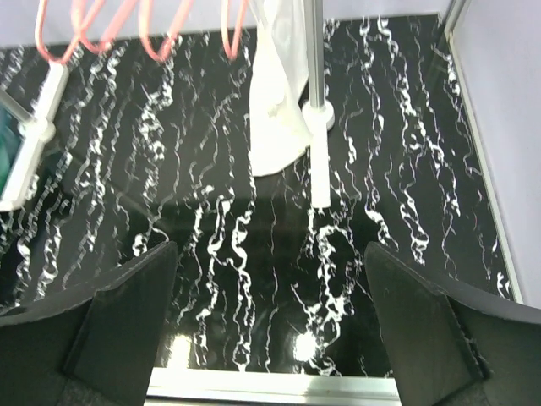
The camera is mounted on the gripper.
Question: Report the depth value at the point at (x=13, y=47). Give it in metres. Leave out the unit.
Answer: 0.819

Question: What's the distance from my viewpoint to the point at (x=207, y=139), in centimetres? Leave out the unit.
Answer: 63.0

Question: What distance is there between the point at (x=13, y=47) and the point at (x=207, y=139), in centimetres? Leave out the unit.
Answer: 62.1

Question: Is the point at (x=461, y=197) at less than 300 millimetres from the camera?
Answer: no

